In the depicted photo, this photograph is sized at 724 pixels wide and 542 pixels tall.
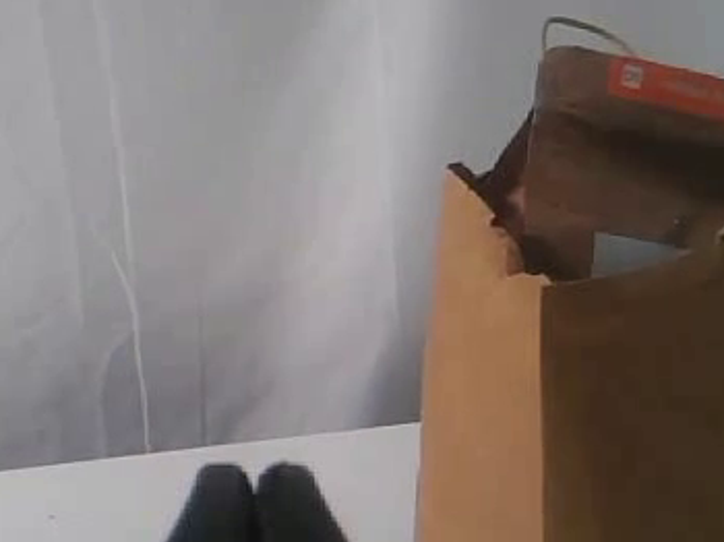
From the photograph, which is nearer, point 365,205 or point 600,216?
point 600,216

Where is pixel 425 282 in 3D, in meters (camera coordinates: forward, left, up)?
(0.831, -0.050, -0.009)

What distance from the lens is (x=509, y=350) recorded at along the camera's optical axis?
0.267 meters

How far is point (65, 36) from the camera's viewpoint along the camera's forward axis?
69.6 cm

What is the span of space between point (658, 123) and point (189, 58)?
51.6cm

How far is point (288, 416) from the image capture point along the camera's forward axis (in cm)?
83.4

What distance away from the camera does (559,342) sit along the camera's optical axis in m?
0.246

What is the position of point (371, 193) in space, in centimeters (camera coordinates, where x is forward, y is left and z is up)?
(79.5, -0.7, 6.0)

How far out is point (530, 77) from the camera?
0.802 metres

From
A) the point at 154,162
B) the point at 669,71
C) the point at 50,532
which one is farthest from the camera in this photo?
the point at 154,162

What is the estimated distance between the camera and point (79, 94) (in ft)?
2.332

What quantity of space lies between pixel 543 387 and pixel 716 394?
5.2 centimetres

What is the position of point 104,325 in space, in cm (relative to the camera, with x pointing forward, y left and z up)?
(76.9, 19.8, -4.2)

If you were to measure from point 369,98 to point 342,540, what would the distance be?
0.692 meters

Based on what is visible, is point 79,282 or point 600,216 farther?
point 79,282

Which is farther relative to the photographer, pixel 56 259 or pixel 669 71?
pixel 56 259

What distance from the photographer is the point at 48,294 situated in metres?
0.748

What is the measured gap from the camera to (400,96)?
778 millimetres

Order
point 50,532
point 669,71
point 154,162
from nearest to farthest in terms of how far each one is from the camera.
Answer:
1. point 669,71
2. point 50,532
3. point 154,162

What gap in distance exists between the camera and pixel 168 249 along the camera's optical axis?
764 millimetres

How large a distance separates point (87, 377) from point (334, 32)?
0.324 m

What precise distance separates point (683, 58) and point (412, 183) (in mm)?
231

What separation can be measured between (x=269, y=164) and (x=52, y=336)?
21.2cm
